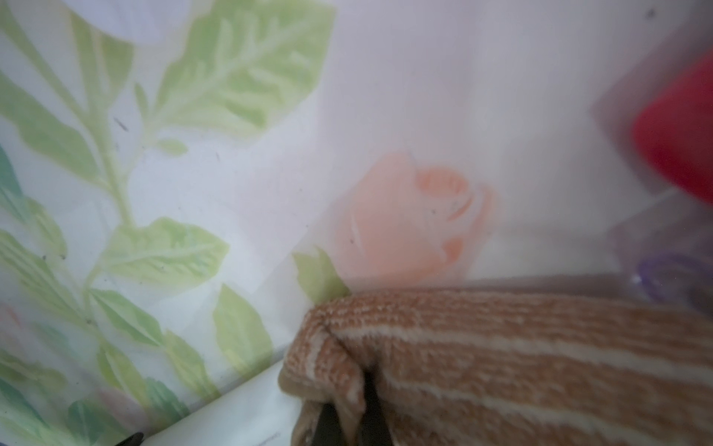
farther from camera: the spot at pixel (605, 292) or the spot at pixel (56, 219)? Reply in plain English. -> Out of the spot at pixel (605, 292) and the spot at pixel (56, 219), the one further from the camera is the spot at pixel (56, 219).
